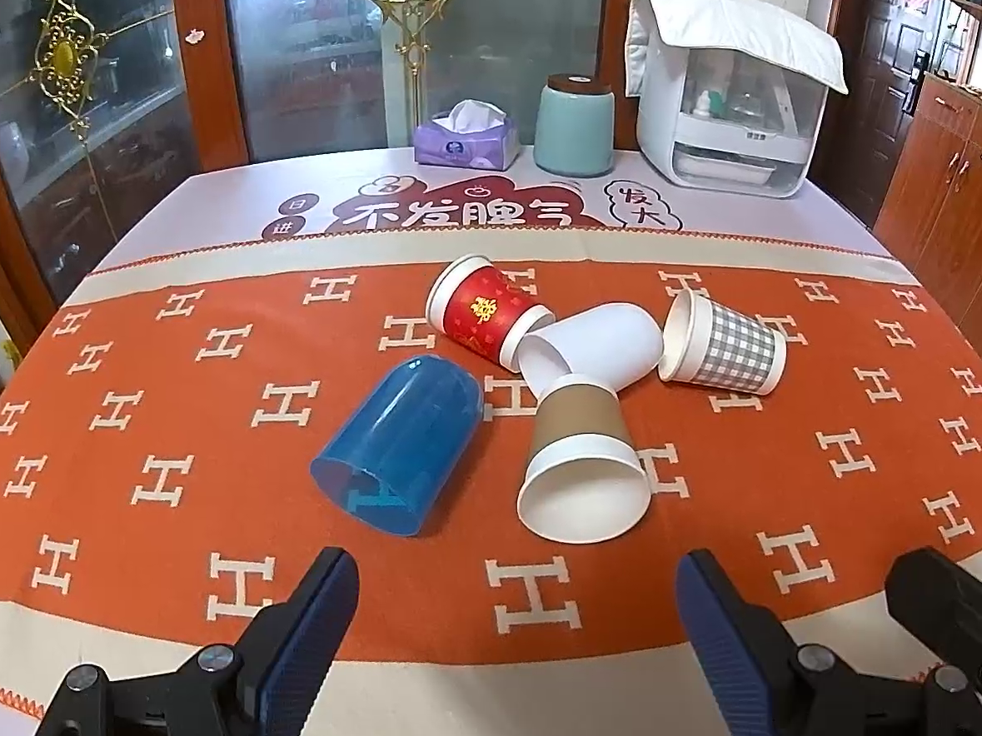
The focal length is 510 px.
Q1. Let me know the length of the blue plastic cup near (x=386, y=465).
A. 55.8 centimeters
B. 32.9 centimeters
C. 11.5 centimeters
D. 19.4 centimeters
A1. C

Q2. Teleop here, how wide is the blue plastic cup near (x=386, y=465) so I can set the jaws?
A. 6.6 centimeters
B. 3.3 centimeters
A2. A

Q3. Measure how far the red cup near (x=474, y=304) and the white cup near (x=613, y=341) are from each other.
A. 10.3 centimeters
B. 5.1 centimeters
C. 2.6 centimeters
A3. A

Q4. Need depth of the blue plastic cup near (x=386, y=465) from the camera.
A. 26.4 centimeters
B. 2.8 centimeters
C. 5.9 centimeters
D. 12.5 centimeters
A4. A

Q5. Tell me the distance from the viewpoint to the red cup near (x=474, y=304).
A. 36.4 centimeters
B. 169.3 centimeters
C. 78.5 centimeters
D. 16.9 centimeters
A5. A

